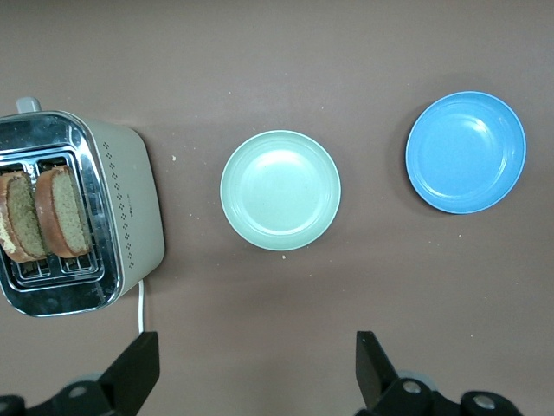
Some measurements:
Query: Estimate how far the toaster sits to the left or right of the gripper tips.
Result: Left: 208 millimetres
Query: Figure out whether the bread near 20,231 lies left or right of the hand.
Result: Left
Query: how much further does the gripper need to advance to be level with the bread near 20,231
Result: About 206 millimetres
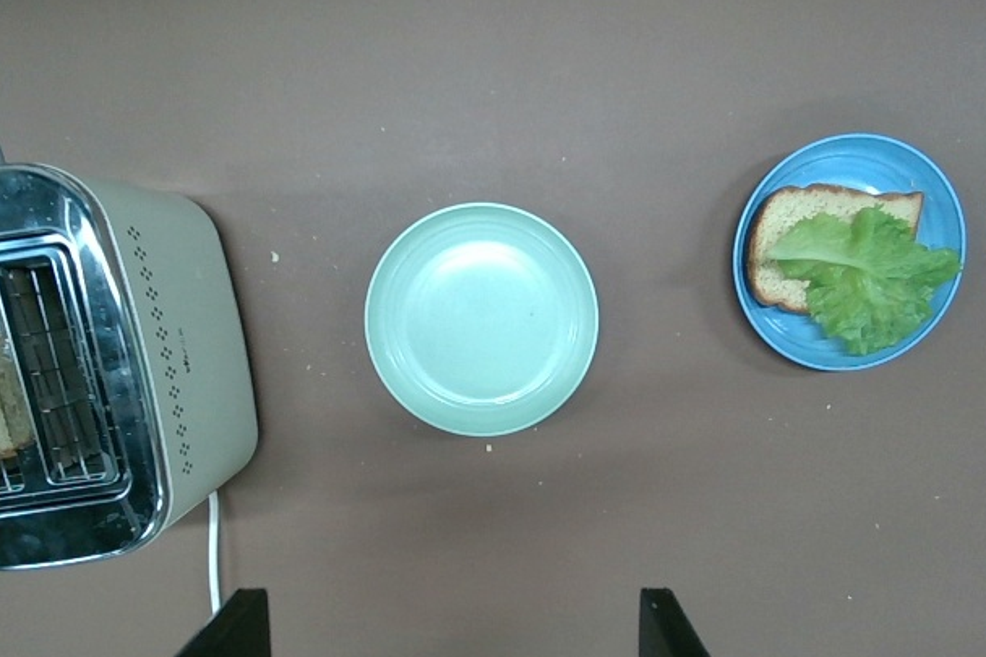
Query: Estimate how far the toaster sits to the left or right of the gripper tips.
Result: Left: 223 millimetres
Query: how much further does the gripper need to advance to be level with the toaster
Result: About 216 millimetres
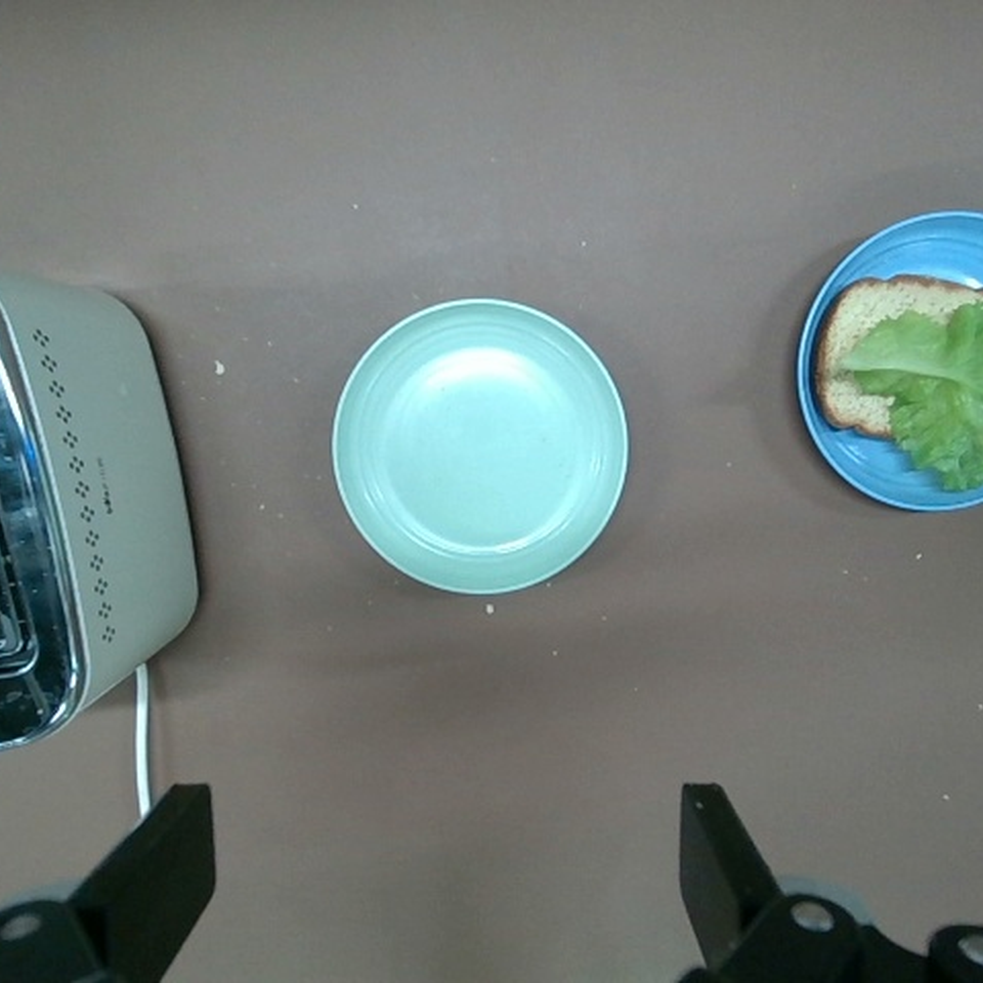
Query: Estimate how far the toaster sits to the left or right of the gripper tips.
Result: Left: 224 millimetres
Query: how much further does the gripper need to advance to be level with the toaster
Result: About 217 millimetres
